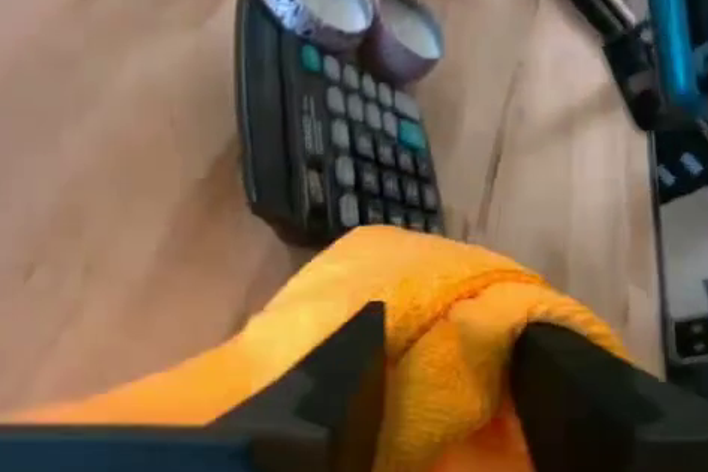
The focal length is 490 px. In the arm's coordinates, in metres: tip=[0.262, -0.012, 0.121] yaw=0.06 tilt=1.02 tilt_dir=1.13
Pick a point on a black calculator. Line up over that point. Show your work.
Black calculator: pixel (343, 149)
Going straight down, the gripper lands at: (443, 321)
Offset right in the picture ≈ 0.033 m, ignoring height (the point only appears left of the landing spot because of the viewpoint)
Offset up in the picture ≈ 0.133 m
Picture right, in the arm's axes = (cos(yaw), sin(yaw)) = (cos(0.06), sin(0.06)) = (0.998, 0.060)
Picture up, in the arm's axes = (-sin(yaw), cos(yaw)) = (-0.060, 0.998)
Move = offset right × picture right + offset up × picture up = 0.033 × (0.998, 0.060) + 0.133 × (-0.060, 0.998) = (0.025, 0.135) m
New position = tip + move = (0.262, -0.012) + (0.025, 0.135) = (0.287, 0.123) m
Distance to move = √(0.025² + 0.135²) = 0.137 m
Lined up before moving (within 0.02 m)? 0.137 ≥ 0.02, so no
